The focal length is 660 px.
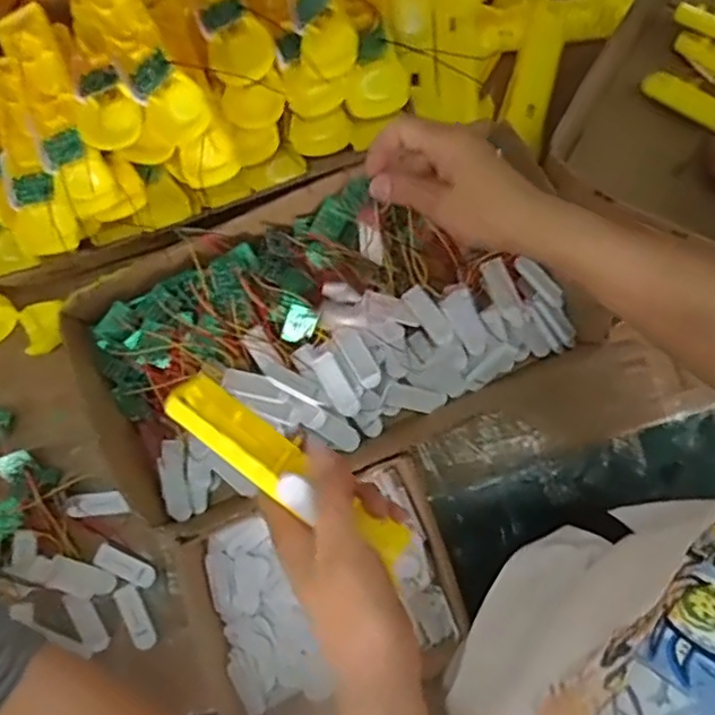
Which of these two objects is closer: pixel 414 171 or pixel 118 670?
pixel 414 171

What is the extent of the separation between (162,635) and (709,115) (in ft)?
2.222

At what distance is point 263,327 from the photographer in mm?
570

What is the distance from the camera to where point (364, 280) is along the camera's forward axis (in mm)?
598

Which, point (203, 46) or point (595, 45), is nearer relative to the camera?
point (203, 46)

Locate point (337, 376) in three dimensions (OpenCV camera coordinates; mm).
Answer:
(-17, 16, 564)

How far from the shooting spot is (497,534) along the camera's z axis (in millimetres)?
609

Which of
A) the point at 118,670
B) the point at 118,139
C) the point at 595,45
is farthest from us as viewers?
the point at 595,45

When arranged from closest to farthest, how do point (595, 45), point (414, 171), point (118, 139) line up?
point (414, 171) → point (118, 139) → point (595, 45)

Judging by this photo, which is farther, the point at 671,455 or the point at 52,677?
the point at 671,455

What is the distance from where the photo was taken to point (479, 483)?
0.613 metres

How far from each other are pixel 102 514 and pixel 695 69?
691mm

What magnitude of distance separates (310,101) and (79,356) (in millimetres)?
291

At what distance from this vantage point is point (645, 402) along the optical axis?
62.0cm

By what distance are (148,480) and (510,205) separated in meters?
0.373

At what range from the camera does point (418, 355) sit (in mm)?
599

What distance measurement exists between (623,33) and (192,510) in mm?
594

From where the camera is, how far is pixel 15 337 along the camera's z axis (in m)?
0.621

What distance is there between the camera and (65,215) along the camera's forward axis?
1.800 ft

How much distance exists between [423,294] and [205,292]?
18.7 centimetres

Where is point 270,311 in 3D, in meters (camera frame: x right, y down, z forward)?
(-0.076, -0.040, 0.582)

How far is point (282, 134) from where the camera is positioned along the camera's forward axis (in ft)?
1.859

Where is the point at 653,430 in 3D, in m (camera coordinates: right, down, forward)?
(0.278, 0.068, 0.619)
